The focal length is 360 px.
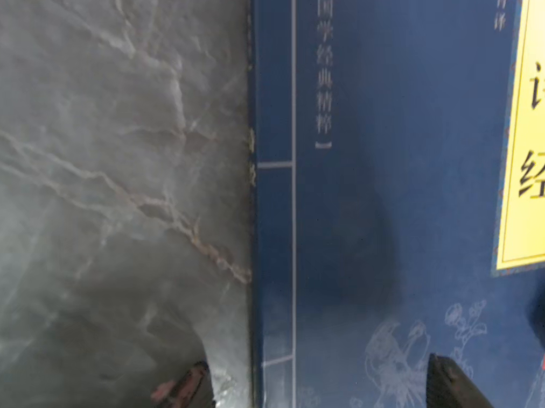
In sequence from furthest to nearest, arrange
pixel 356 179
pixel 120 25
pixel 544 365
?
pixel 544 365 > pixel 356 179 > pixel 120 25

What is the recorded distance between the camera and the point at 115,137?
0.272ft

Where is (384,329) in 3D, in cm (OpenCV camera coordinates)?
(3.6, 3.6, 11.1)

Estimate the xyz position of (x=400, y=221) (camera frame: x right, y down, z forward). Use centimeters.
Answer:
(4.0, 0.5, 10.6)

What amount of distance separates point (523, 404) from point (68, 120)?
0.593 feet

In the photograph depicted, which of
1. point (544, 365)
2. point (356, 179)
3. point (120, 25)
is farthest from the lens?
point (544, 365)

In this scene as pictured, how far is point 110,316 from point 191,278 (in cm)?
1.9

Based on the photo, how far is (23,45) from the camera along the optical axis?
7.5 cm

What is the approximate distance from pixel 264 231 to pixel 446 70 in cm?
7.0

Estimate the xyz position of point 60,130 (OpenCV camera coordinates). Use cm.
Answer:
(-4.2, -1.4, 7.9)

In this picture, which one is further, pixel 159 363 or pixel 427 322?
pixel 427 322

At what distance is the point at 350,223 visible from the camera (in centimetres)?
10.2

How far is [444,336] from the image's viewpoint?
11.9 cm

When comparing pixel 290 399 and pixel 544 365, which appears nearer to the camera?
pixel 290 399

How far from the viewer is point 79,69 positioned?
0.257 ft

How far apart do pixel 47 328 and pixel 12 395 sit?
0.56 inches

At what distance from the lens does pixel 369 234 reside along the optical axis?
104 mm

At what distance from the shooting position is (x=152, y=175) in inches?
3.41

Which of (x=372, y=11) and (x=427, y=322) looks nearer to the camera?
(x=372, y=11)

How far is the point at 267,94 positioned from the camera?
0.090 meters

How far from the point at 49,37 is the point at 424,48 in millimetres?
91

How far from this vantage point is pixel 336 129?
0.096 m

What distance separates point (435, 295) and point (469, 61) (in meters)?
0.071
